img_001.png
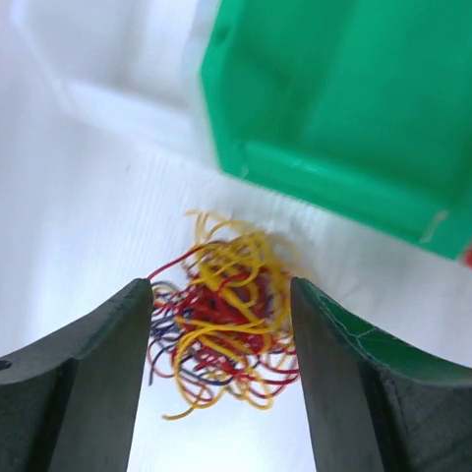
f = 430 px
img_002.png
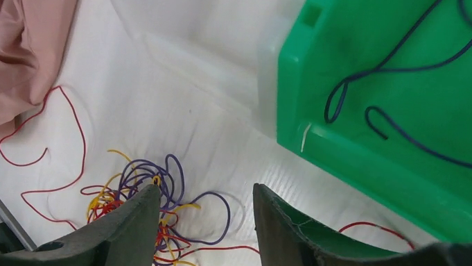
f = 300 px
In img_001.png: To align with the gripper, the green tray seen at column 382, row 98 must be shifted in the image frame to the left.
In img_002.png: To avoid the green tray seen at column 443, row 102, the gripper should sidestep left.
